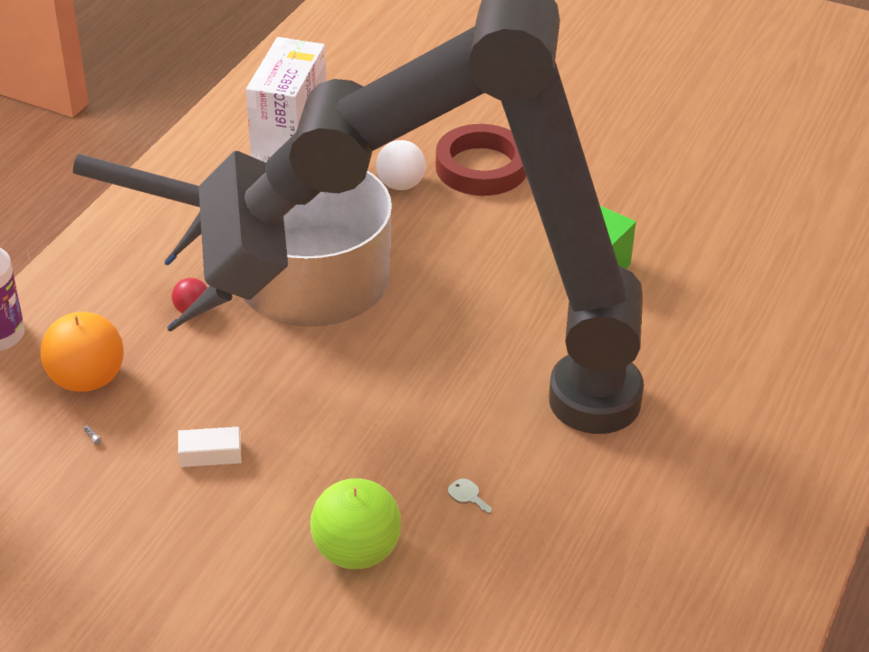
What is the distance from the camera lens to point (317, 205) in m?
1.78

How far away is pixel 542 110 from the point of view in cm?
134.9

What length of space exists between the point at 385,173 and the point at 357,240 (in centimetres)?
9.4

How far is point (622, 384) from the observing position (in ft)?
5.14

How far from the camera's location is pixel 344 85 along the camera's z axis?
142.0 centimetres

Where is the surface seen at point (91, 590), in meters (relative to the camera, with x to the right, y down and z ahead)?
(-0.302, 0.234, 1.423)

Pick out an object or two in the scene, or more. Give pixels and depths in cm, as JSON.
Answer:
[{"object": "ball", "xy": [400, 165], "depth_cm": 181.5}]

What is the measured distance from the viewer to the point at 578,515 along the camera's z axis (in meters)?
1.50

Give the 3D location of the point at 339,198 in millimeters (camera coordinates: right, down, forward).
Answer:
(-105, -139, 1769)

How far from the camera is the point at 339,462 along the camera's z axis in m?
1.54

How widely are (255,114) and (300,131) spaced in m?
0.38

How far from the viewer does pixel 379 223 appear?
1.74m

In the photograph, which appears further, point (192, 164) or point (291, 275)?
point (192, 164)

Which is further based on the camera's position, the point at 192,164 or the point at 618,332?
the point at 192,164

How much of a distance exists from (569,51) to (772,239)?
1.407 feet

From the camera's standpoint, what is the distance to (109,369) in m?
1.57

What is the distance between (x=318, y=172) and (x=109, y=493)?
36.9 centimetres
